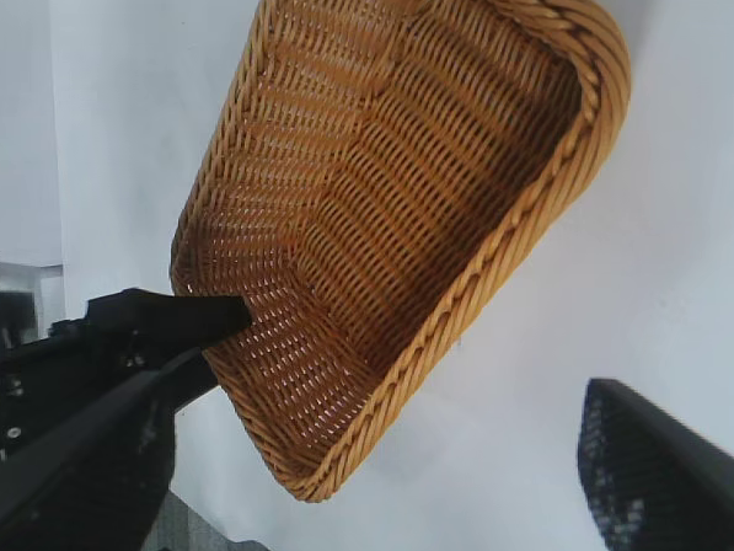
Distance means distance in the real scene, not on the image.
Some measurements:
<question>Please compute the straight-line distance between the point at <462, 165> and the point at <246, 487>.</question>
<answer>Looks like 325 millimeters.</answer>
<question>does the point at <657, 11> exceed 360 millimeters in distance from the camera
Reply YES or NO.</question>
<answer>NO</answer>
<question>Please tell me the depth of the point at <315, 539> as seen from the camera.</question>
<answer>Estimated at 454 millimeters.</answer>
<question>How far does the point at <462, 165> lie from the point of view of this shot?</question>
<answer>I'd estimate 325 millimeters.</answer>
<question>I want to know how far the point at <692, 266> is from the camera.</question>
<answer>I'd estimate 261 millimeters.</answer>
